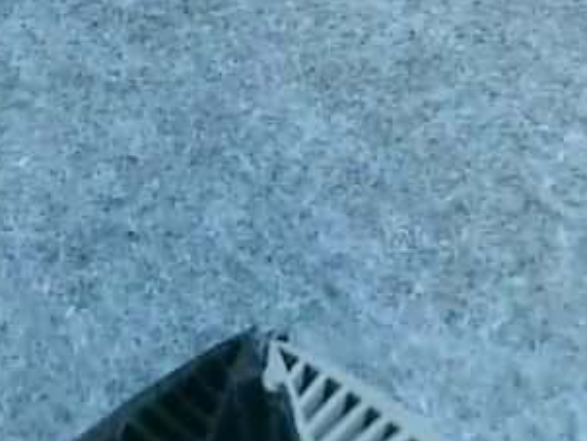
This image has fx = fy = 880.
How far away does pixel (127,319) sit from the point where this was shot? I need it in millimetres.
170 mm
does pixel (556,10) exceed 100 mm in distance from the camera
Yes
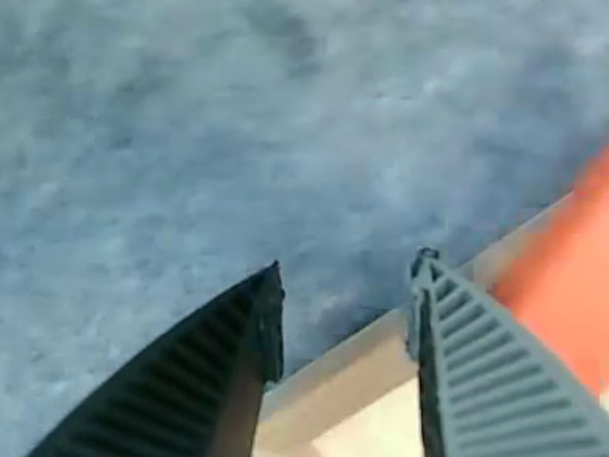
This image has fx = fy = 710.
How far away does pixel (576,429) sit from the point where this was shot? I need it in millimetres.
82 mm
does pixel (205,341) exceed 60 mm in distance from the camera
Yes
